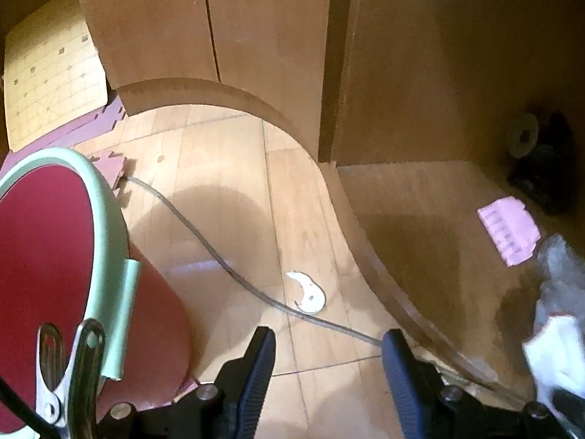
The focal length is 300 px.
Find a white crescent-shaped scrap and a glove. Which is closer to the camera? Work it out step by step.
White crescent-shaped scrap: at (307, 294), depth ≈ 40.3 cm
Glove: at (561, 355), depth ≈ 16.3 cm
Compare the depths: 16.3 < 40.3
Closer to the camera: glove
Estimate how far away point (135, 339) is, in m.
0.18
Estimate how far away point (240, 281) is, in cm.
40.0
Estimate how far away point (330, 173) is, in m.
0.37
